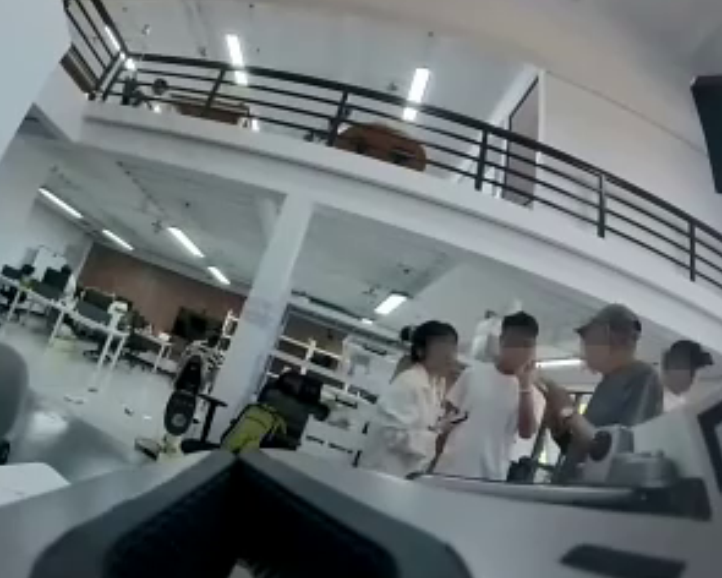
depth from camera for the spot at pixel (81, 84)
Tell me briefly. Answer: The camera is separated from the spot at pixel (81, 84) by 261.4 cm.
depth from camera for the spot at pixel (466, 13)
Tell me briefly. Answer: The camera is separated from the spot at pixel (466, 13) by 384.5 cm.
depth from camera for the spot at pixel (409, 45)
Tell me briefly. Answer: The camera is separated from the spot at pixel (409, 45) by 477.8 cm.
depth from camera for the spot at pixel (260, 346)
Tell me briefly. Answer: The camera is separated from the spot at pixel (260, 346) by 247.2 cm.
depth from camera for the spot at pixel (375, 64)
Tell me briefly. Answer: The camera is separated from the spot at pixel (375, 64) by 520.9 cm.
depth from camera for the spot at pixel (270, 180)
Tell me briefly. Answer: The camera is separated from the spot at pixel (270, 180) by 283.8 cm.
